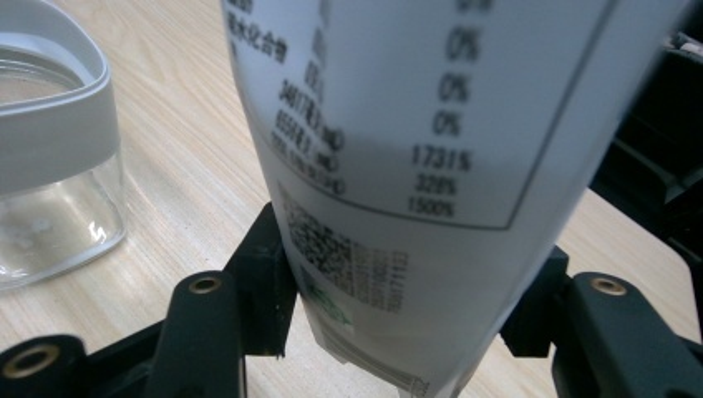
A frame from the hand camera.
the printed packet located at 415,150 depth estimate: 4 cm.
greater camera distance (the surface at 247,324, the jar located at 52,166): The jar located at 52,166.
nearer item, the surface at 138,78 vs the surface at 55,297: The surface at 55,297.
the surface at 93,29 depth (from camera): 32 cm.
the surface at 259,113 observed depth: 5 cm.
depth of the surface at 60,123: 13 cm.
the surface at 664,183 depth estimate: 119 cm.
